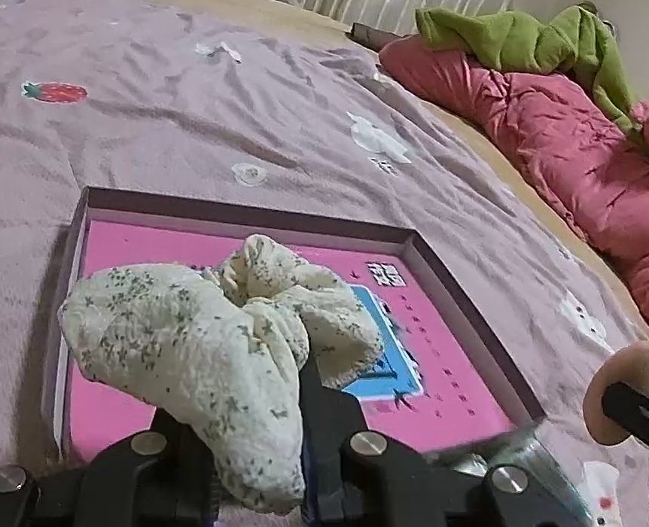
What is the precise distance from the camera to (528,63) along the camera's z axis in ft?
3.266

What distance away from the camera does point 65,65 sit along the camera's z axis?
0.481 m

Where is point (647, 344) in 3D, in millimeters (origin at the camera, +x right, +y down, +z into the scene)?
(166, 43, 192)

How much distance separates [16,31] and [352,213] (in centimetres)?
54.1

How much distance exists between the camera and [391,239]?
44.1 centimetres

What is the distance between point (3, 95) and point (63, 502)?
19.07 inches

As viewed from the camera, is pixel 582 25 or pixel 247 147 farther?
pixel 582 25

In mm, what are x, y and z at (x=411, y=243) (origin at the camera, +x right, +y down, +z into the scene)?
(85, -19, 446)

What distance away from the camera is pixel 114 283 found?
96mm

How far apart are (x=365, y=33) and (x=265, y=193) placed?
1183 millimetres

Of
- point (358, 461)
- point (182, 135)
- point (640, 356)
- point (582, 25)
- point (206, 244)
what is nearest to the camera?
point (358, 461)

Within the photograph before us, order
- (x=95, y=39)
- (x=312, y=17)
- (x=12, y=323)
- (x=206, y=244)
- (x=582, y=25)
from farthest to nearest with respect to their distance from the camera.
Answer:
1. (x=312, y=17)
2. (x=582, y=25)
3. (x=95, y=39)
4. (x=206, y=244)
5. (x=12, y=323)

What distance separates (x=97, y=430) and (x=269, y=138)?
0.410m

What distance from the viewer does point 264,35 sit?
3.193 feet

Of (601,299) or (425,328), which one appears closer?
(425,328)

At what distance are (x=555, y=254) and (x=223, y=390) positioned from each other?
0.646 m

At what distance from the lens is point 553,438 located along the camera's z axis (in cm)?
33.4

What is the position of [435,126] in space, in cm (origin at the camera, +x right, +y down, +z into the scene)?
(21.7, -25.6, 83.9)

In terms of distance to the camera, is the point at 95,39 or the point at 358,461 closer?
the point at 358,461

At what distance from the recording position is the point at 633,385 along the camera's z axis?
187mm

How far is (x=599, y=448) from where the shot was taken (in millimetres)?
331

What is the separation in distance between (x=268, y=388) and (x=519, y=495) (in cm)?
5.1

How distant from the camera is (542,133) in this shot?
908mm
